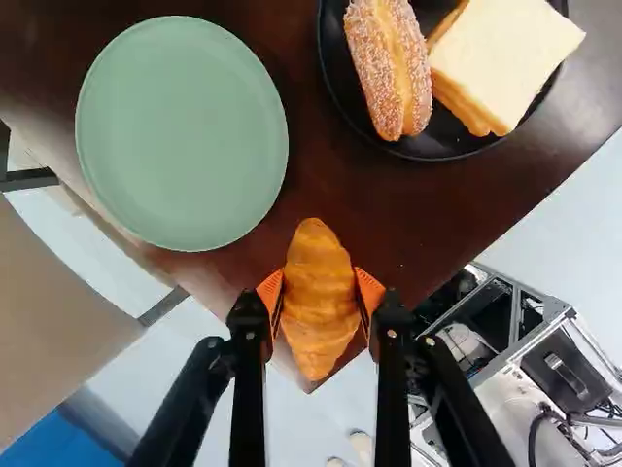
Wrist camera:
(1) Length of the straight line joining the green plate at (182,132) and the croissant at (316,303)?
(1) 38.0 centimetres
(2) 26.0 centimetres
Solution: (2)
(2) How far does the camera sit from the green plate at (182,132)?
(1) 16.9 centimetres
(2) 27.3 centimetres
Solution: (2)
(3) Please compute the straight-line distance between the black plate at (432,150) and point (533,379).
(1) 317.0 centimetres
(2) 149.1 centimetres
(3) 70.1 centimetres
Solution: (3)
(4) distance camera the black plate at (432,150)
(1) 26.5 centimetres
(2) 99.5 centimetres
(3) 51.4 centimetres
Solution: (1)
